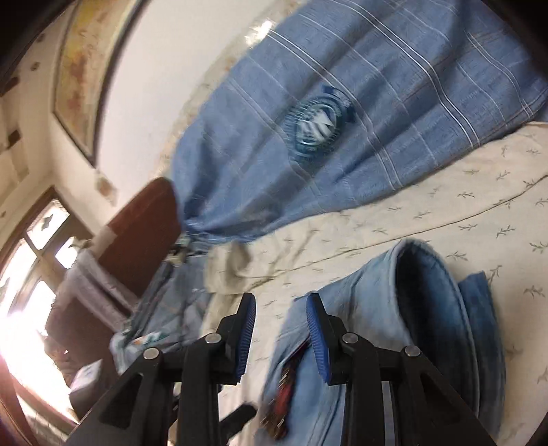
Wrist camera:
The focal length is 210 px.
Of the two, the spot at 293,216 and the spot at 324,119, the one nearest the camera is the spot at 324,119.
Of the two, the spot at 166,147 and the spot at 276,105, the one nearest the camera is the spot at 276,105.
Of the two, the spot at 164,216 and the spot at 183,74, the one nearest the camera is the spot at 183,74.
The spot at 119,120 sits 809 millimeters from the camera.
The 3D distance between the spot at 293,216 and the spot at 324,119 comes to 211 millimeters.
